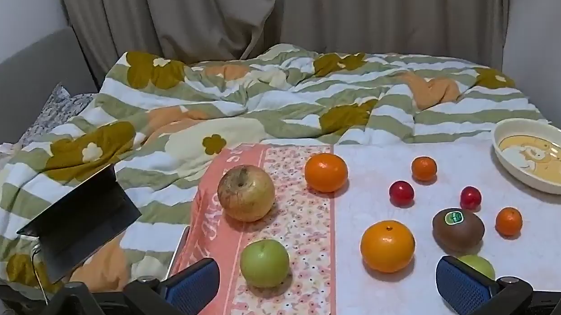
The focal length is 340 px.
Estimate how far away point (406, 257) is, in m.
0.340
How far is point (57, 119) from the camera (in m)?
0.987
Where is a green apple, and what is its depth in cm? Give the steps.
Location: (264, 259)
Endpoints: (240, 263), (289, 263)
Size in pixels = 289 − 240 = 49 px
Actual size ≈ 5.1 cm
Distance from the camera = focal length × actual size / size in pixels = 340 × 5.1 / 49 = 35.4 cm
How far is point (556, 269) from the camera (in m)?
0.338
